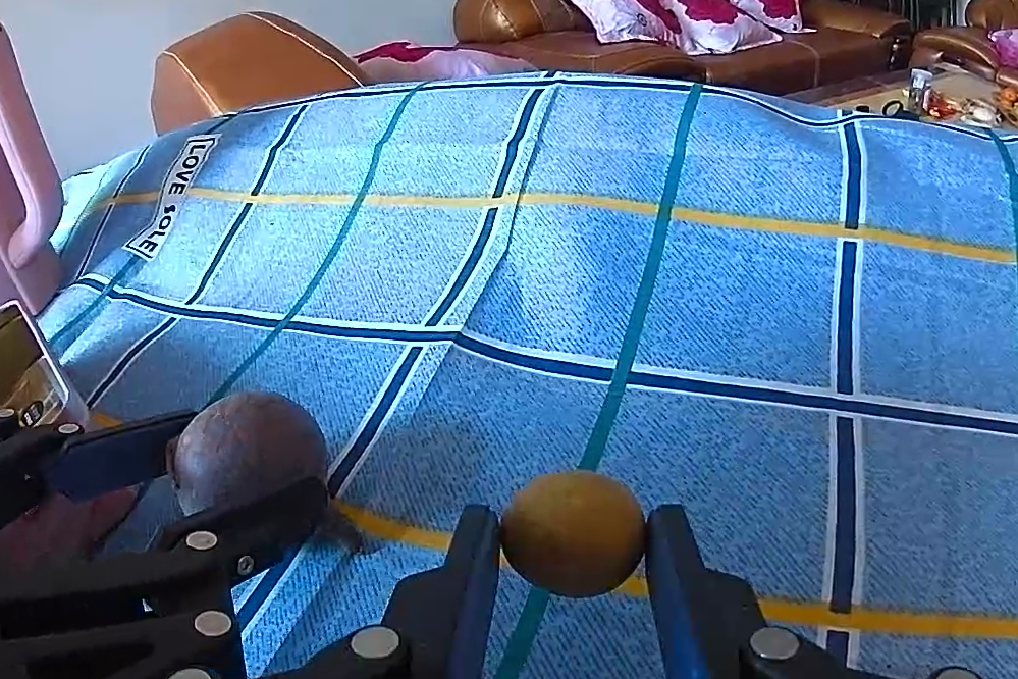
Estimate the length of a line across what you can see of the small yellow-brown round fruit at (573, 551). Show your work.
Physical size ≈ 2.5 cm
Edges: (573, 471), (573, 596)
Size in the image = 596 − 471 = 125 px
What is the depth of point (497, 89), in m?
0.305
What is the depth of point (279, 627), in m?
0.148
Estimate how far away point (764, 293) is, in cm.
22.9
